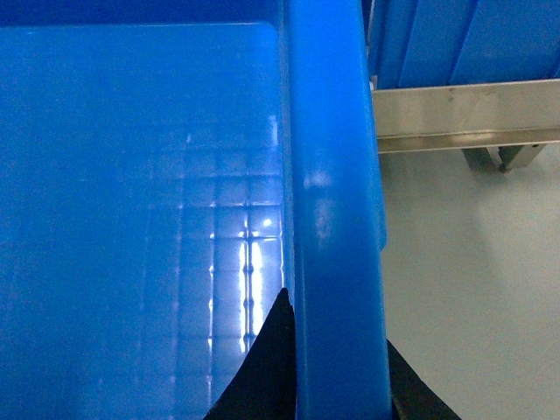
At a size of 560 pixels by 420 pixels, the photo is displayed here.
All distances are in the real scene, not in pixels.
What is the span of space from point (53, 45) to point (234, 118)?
0.162m

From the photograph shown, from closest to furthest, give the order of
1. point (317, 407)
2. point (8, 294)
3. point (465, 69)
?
point (317, 407) → point (8, 294) → point (465, 69)

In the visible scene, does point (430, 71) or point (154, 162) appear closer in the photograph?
point (154, 162)

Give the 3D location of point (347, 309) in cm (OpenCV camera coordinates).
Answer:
(1.1, 1.7, 6.5)

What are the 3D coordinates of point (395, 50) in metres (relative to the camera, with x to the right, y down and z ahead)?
(0.129, -0.196, 0.409)

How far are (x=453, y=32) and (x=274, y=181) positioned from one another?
0.313 meters

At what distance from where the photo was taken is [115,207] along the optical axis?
0.766ft

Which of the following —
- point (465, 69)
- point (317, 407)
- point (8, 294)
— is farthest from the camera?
point (465, 69)

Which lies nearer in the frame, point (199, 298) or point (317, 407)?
point (317, 407)

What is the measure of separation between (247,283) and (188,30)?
21.1 cm

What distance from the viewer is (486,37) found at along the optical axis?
40.0 cm

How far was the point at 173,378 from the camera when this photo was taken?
203 millimetres

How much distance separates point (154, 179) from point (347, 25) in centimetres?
19.5

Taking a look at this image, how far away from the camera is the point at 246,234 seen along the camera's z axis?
0.229 metres

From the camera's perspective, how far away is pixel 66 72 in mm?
267

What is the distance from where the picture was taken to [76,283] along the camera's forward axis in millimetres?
219

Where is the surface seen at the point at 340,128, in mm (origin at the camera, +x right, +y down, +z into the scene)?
(11, -18, 71)

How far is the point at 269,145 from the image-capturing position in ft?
0.818

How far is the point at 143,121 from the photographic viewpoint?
0.251 meters

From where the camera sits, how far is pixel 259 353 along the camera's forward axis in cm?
6.8

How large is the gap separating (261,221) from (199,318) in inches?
2.83

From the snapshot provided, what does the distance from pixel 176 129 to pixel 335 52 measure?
0.651 ft

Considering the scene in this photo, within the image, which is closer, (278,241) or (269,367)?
(269,367)
